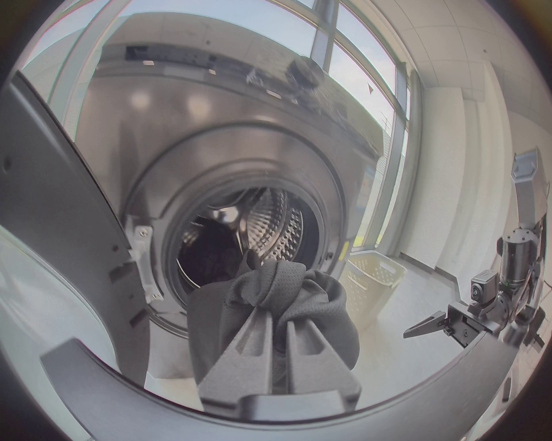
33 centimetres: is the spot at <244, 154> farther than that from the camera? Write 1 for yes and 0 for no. 0
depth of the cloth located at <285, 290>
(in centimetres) 6.0 centimetres
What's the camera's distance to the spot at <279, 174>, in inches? 8.6 inches
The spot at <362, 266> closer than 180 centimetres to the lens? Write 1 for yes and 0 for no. 1
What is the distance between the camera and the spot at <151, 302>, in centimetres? 18.2 centimetres
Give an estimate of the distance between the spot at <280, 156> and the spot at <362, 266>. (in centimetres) 86.9 centimetres
